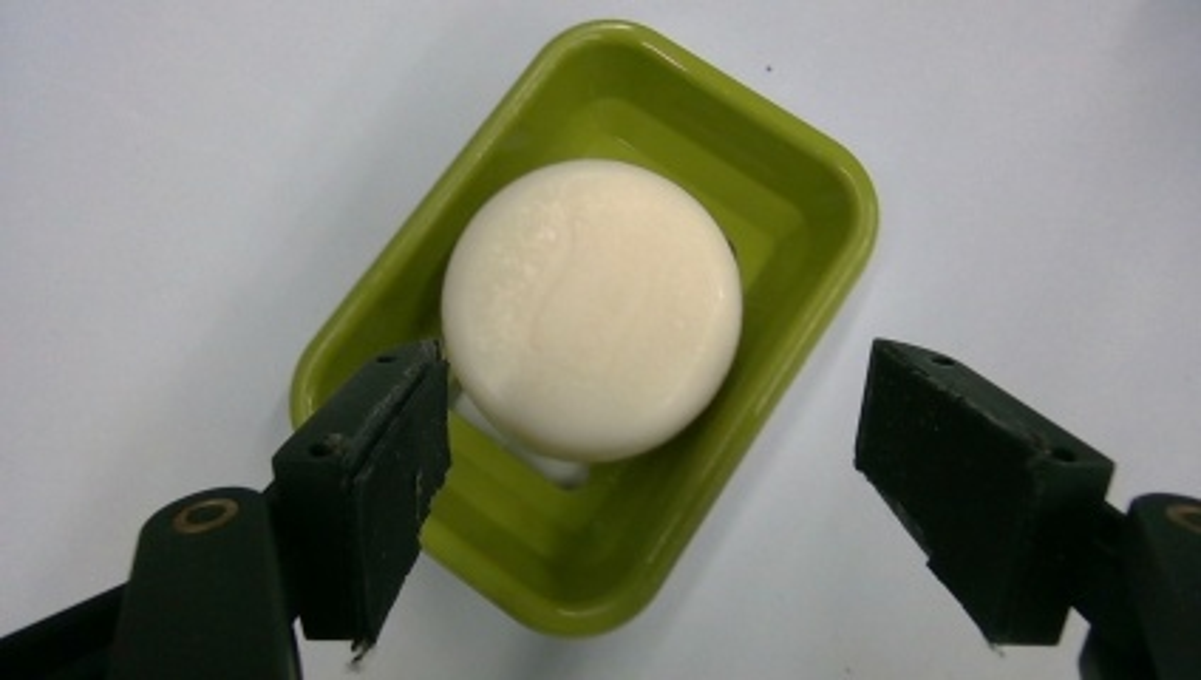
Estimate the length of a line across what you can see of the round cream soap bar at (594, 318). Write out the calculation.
Actual size: about 6.5 cm
Endpoints: (466, 230), (711, 398)
Apparent size = sqrt((711 - 466)^2 + (398 - 230)^2) = 297 px
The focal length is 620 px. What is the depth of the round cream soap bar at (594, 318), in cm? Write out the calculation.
Depth = focal length * actual size / apparent size = 620 * 6.5 / 297 = 13.6 cm
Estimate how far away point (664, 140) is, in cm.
17.2
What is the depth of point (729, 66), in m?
0.194
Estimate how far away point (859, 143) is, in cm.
18.9
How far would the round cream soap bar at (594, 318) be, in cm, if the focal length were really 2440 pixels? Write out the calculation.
Depth = focal length * actual size / apparent size = 2440 * 6.5 / 297 = 53.4 cm
